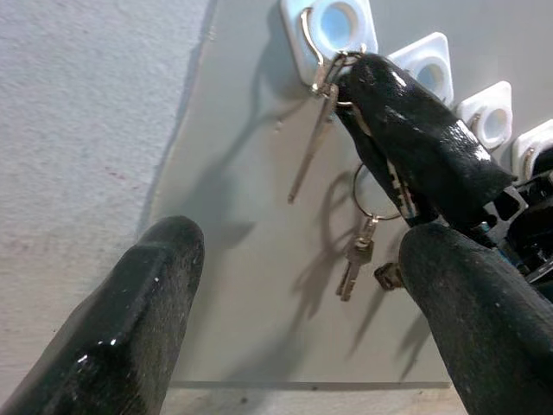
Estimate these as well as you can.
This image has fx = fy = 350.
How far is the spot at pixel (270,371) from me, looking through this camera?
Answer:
around 0.224 meters
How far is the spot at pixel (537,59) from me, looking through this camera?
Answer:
around 0.216 meters
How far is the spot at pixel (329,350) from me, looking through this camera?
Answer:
around 0.236 meters
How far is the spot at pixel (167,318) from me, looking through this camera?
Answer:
around 0.071 meters
